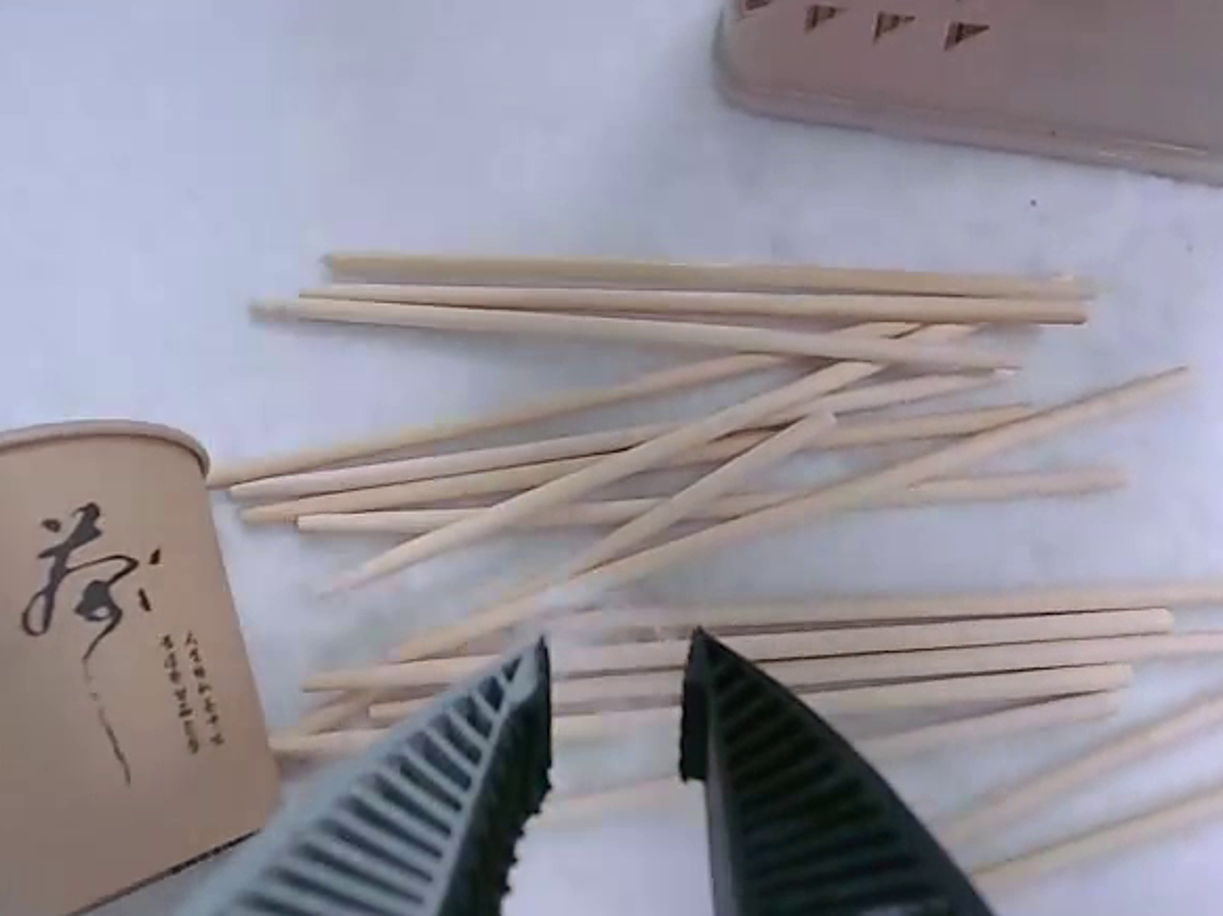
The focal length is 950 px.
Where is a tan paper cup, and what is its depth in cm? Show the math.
Position in the image: (99, 723)
Endpoints: (32, 427), (135, 884)
Apparent size = √((135 - 32)² + (884 - 427)²) = 468 px
True size ≈ 8.8 cm
Distance = focal length × true size / apparent size = 950 × 8.8 / 468 = 17.9 cm
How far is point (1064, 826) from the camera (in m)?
0.203
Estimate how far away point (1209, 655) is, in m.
0.207
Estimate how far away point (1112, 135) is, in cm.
23.5
